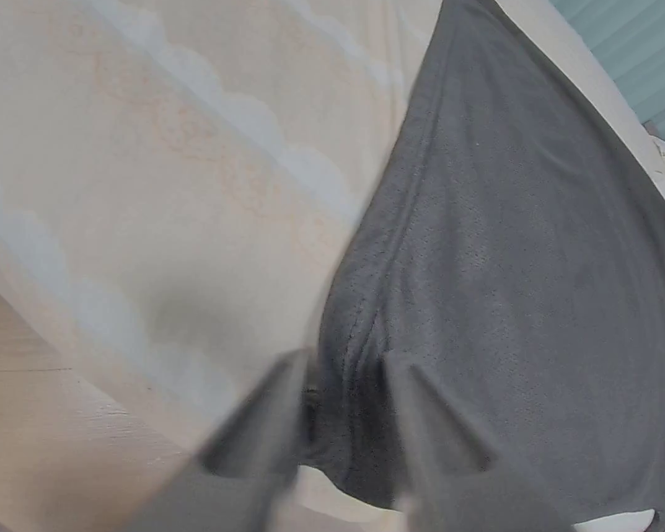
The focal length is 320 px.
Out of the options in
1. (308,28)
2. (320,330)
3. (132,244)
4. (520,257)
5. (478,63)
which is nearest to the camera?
(132,244)

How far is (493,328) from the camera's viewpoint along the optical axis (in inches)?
5.46

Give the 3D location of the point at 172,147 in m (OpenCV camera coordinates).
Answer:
(-0.049, -0.034, 0.086)

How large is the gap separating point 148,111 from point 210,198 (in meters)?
0.03

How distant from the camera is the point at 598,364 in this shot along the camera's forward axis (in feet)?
0.59

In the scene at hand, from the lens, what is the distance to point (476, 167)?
6.15 inches

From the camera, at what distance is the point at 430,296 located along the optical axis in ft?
0.39

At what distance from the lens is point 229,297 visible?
8.8 cm

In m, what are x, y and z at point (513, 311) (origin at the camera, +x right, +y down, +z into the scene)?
(0.089, 0.026, 0.149)

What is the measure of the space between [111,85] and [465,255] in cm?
14.8

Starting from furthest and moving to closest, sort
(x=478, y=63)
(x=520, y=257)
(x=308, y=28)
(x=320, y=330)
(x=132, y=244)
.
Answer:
(x=478, y=63) > (x=520, y=257) > (x=308, y=28) > (x=320, y=330) > (x=132, y=244)

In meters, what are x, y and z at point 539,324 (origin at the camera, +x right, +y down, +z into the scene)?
(0.112, 0.036, 0.158)

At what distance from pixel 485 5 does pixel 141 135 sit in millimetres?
352

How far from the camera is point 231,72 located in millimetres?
99

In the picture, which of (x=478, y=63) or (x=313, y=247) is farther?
(x=478, y=63)

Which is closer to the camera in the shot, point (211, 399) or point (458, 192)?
point (211, 399)

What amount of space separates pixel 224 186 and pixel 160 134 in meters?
0.03

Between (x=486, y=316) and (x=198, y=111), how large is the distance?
0.462ft

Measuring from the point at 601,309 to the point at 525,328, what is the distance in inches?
4.24

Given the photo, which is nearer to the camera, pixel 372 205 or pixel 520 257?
pixel 372 205

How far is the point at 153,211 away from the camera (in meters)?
0.08

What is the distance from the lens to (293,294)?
0.10 metres

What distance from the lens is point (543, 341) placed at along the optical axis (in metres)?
0.16
